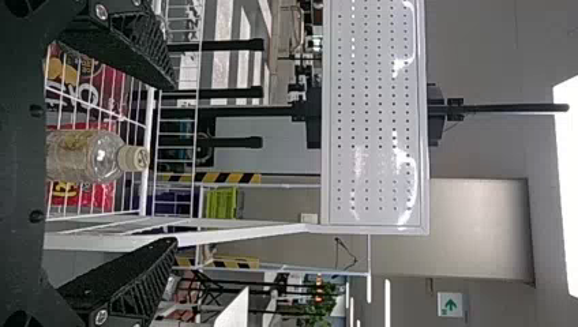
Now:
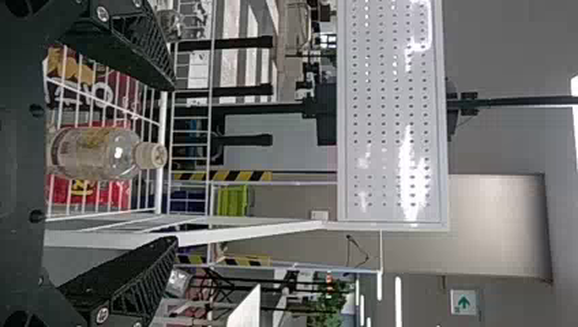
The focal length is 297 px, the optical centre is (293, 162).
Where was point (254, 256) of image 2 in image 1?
[243, 259]
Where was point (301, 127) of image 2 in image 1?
[291, 130]
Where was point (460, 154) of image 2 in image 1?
[445, 159]
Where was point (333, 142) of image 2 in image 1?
[318, 146]
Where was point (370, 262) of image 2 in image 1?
[358, 264]
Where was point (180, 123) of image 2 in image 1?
[171, 125]
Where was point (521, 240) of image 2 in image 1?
[505, 243]
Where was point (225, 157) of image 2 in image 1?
[215, 159]
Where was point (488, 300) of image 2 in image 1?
[474, 302]
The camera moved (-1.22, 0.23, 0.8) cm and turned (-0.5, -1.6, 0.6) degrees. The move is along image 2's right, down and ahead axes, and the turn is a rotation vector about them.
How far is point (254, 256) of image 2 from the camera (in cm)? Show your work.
Match in image 1: (243, 259)
Lens distortion: small
Corrected for the turn = (243, 259) rotated by (0.5, 1.6, -0.6) degrees = (253, 256)
Shift in x = 253 − 254 = -1 px, too small to triangulate
Depth by eye ≈ 210.1 cm
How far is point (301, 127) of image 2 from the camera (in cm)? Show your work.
Match in image 1: (291, 130)
Lens distortion: small
Corrected for the turn = (291, 130) rotated by (0.5, 1.6, -0.6) degrees = (299, 127)
Shift in x = 299 − 301 = -2 px, too small to triangulate
Depth by eye ≈ 227.7 cm
